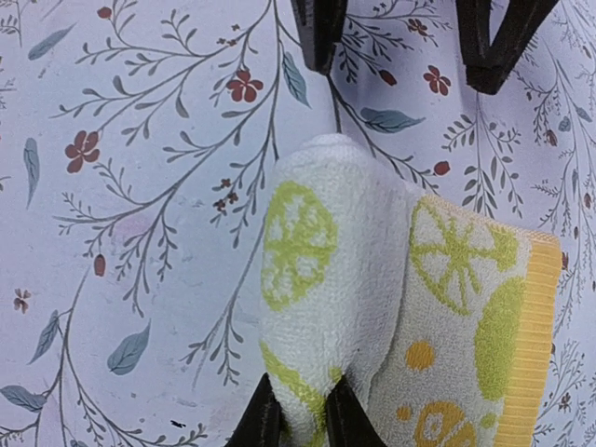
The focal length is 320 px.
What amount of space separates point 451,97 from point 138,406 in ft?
0.656

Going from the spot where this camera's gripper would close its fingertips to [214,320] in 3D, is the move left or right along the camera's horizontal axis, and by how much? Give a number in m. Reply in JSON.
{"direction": "left", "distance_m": 0.032}

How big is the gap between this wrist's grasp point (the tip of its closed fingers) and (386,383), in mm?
33

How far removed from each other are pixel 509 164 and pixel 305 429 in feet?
0.515

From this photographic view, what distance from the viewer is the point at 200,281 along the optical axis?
0.111 meters

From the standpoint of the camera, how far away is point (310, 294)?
76 millimetres

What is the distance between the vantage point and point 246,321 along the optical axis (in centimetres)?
11.2

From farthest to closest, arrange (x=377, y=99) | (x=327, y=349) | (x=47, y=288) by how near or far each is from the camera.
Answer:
(x=377, y=99) → (x=47, y=288) → (x=327, y=349)

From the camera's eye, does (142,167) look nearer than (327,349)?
No

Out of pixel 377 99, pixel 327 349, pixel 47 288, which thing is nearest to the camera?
pixel 327 349

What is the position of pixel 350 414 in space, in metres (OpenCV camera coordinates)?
(0.012, 0.046, 0.065)

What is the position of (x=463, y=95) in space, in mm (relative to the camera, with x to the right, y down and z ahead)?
(86, -66, 142)

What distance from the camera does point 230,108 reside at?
0.121 meters

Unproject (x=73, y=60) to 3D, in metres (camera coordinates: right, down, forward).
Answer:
(-0.108, -0.076, 0.111)

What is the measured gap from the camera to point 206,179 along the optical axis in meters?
0.116

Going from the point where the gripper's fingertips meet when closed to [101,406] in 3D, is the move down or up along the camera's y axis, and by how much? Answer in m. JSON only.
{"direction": "down", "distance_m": 0.023}

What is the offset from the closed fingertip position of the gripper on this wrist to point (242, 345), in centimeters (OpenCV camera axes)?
(-2.2, -0.6, 1.7)

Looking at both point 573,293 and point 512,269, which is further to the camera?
point 573,293

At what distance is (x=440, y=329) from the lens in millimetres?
110

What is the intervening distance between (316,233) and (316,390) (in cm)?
3.9

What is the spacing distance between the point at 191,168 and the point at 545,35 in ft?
0.915

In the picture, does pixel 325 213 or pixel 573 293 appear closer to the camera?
pixel 325 213

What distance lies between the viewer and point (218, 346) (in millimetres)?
109

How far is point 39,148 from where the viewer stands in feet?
0.343

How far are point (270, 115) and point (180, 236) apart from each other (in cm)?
5.9

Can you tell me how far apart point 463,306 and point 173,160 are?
0.128 m

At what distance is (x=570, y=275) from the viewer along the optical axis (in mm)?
143
